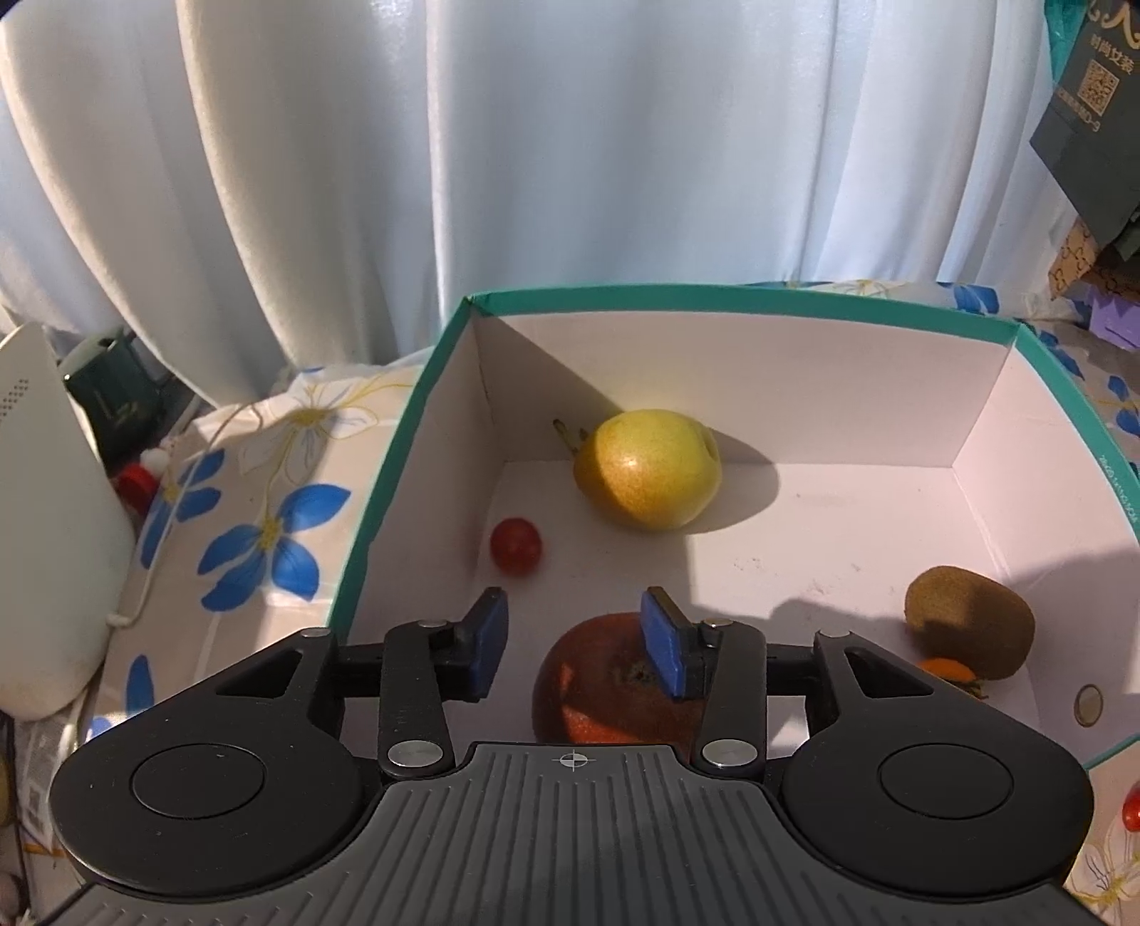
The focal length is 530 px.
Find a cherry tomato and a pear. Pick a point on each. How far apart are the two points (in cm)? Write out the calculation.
Cherry tomato: at (516, 545), depth ≈ 24.1 cm
Pear: at (647, 467), depth ≈ 22.5 cm
Offset across the image ≈ 6.7 cm
Depth offset = 24.1 - 22.5 = 1.6 cm
Straight-line distance = √(offset across the image² + depth offset²) = √(6.7² + 1.6²) = 6.9 cm
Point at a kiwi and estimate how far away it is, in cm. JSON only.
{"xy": [963, 615], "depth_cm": 17.8}
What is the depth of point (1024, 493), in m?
0.201
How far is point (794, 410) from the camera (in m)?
0.254
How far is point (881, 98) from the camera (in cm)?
30.6
